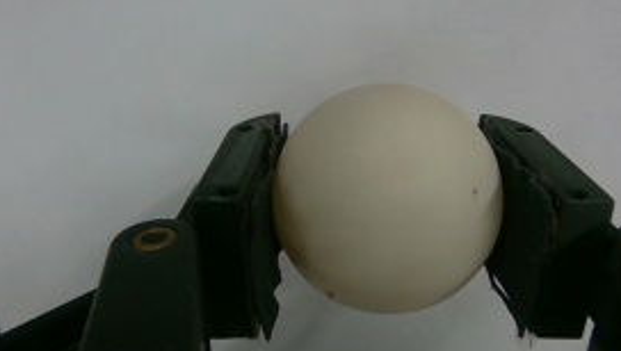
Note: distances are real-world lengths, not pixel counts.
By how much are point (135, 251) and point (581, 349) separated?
126 millimetres

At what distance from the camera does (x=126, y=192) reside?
154 millimetres

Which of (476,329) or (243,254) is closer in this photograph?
(243,254)

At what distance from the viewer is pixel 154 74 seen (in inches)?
6.61

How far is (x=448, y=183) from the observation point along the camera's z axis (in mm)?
77

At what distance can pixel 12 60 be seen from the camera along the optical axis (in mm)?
170

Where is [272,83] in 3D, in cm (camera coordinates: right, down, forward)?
(-1.3, -3.1, 16.7)

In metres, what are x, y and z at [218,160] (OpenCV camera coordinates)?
(-0.016, -0.003, 0.088)

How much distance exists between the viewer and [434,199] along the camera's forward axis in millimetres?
76

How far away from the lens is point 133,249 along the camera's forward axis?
70 mm

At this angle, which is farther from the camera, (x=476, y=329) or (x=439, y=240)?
(x=476, y=329)

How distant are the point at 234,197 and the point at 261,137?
2.3 cm

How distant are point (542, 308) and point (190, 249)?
0.053m

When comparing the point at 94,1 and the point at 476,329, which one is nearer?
the point at 476,329

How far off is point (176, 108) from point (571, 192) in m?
0.126

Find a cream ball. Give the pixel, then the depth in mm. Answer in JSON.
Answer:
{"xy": [386, 197], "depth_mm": 76}

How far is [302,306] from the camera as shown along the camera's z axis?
0.467 feet

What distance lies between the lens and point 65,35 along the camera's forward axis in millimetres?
173
